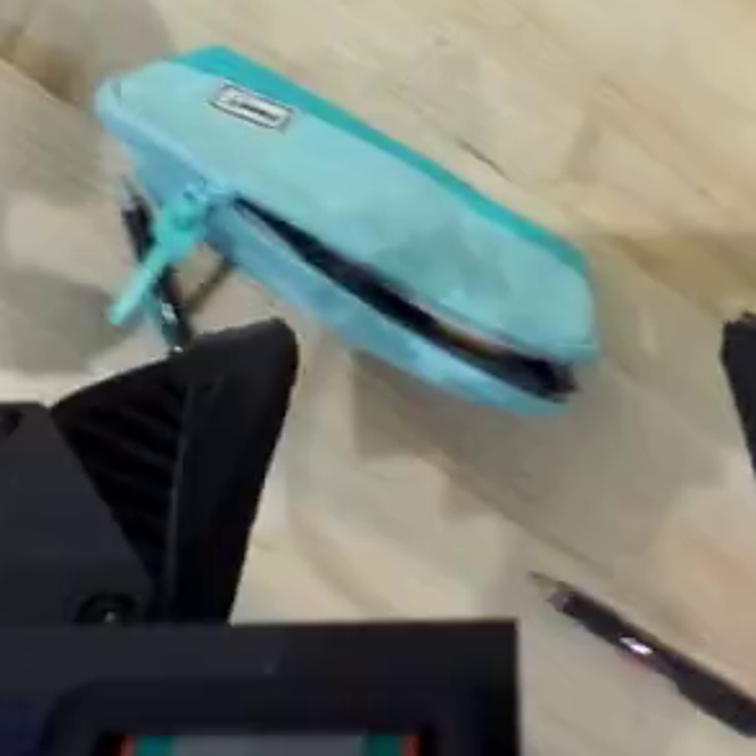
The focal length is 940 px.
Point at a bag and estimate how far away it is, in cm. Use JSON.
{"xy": [353, 217], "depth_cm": 36.3}
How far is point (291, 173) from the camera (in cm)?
37.0
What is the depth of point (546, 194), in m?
0.455
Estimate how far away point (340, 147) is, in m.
0.403
